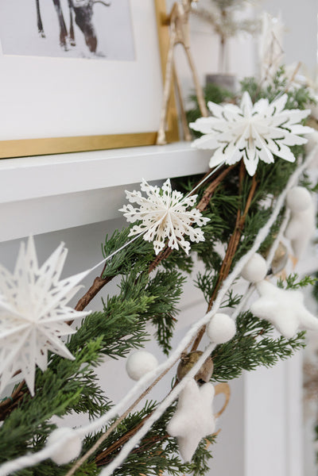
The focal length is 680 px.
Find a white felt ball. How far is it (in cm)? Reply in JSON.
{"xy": [67, 447], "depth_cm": 51.0}
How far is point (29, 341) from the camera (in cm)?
52.4
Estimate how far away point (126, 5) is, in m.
0.720
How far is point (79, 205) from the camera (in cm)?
61.8
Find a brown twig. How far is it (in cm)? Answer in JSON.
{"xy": [230, 248], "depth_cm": 68.8}
